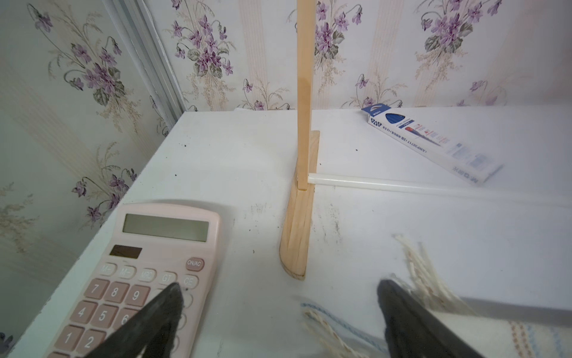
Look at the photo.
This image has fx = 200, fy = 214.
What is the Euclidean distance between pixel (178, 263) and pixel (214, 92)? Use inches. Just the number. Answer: 14.3
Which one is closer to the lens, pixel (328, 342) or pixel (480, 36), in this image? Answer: pixel (328, 342)
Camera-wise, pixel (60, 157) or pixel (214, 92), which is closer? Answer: pixel (60, 157)
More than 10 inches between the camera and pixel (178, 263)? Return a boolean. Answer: false
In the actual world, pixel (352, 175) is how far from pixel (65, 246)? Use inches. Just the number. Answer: 15.8
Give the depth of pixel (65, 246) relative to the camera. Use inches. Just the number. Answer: 10.6
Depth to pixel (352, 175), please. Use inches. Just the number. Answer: 11.3
